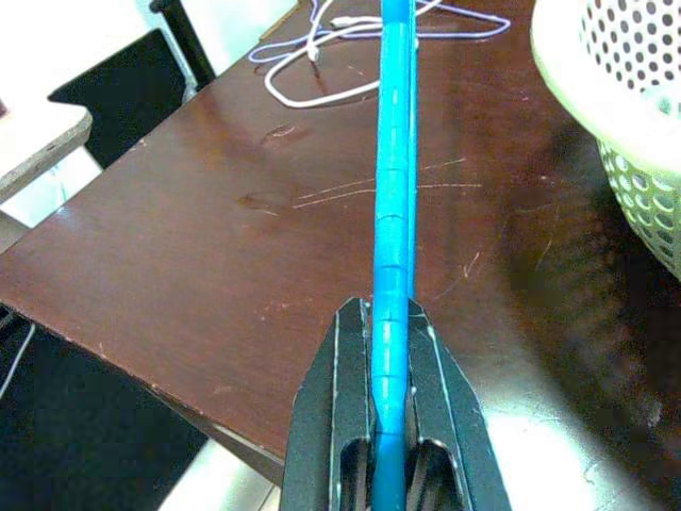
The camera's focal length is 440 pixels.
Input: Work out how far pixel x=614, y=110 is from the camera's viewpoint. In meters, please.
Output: Somewhere near 0.119 m.
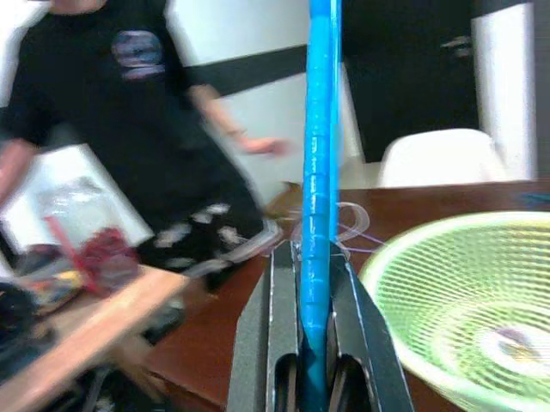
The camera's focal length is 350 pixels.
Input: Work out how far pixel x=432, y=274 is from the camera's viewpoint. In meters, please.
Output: Somewhere near 0.427 m.
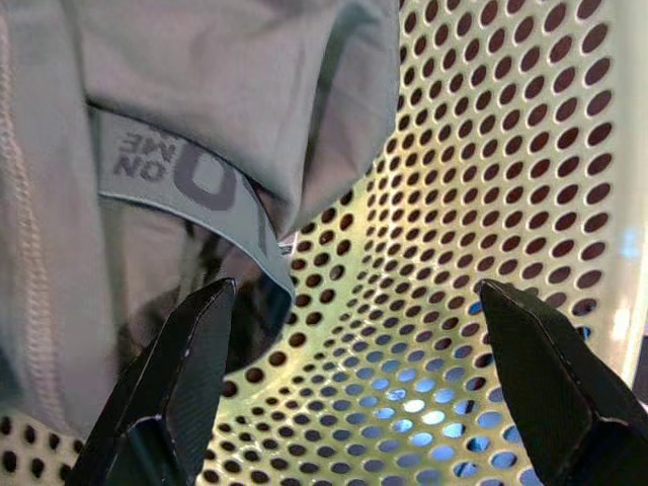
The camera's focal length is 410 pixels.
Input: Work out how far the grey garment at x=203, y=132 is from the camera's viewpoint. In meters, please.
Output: Somewhere near 0.124 m.
